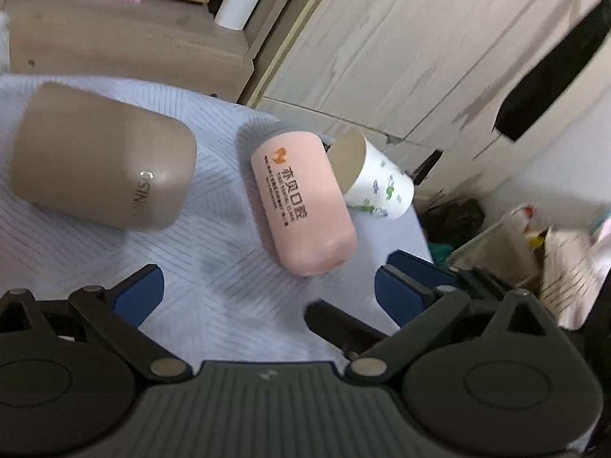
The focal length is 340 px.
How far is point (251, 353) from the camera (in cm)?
20.2
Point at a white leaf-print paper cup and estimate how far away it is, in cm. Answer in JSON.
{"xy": [372, 185], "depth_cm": 28.8}
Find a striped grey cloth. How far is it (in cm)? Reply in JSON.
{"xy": [230, 303], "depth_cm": 21.6}
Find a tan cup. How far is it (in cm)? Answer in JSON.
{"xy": [90, 156], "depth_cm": 15.8}
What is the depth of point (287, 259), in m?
0.236
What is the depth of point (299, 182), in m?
0.239
